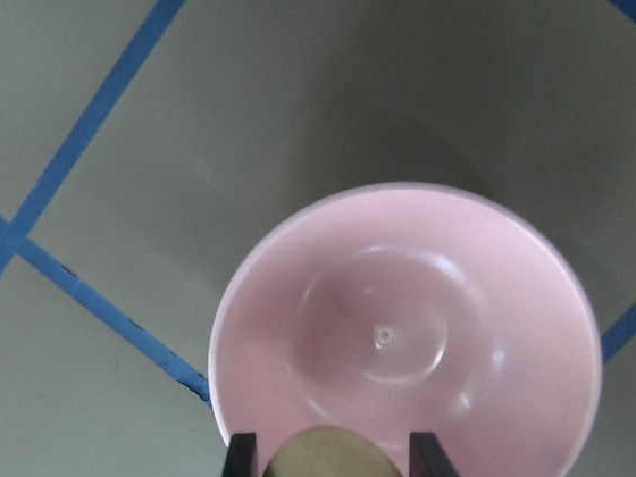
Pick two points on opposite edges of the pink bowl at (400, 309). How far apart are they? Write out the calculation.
True span: about 13.1 cm
Edges: (217, 312), (599, 361)
Span in the image = sqrt((599 - 217)^2 + (361 - 312)^2) = 385 px
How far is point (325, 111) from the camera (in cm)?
22.2
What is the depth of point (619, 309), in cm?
22.6
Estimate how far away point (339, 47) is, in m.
0.217
